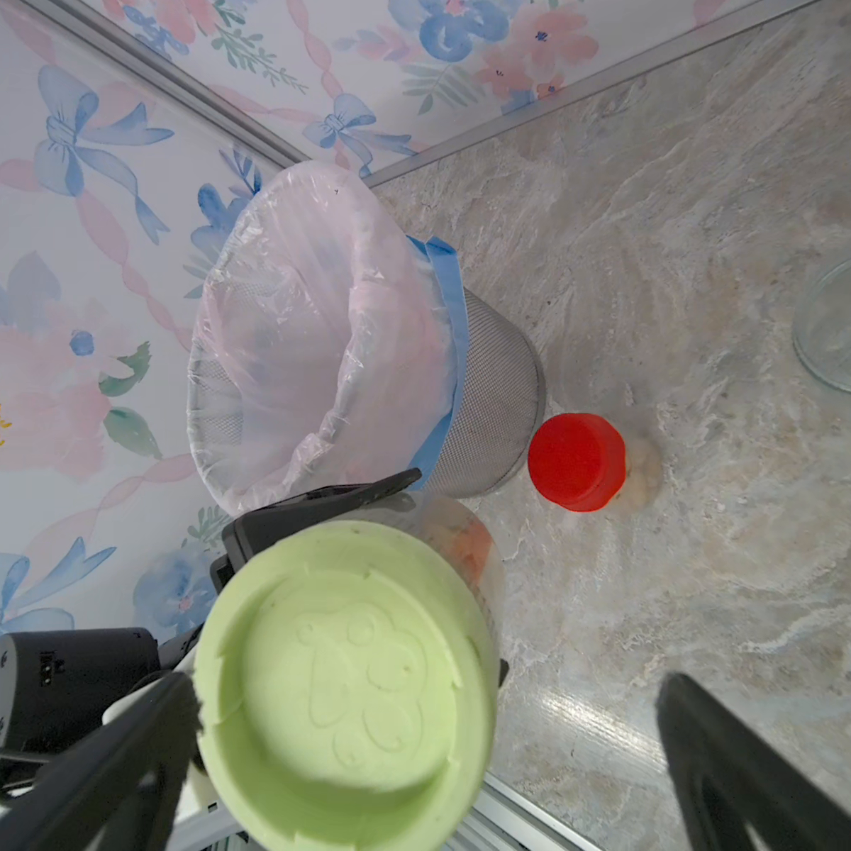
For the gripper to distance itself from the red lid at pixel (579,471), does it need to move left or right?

Left.

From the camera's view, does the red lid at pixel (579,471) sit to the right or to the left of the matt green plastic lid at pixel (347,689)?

Right.

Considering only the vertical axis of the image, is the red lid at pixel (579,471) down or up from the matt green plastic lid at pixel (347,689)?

Up.

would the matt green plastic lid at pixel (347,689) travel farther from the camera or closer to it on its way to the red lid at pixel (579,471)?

Farther.

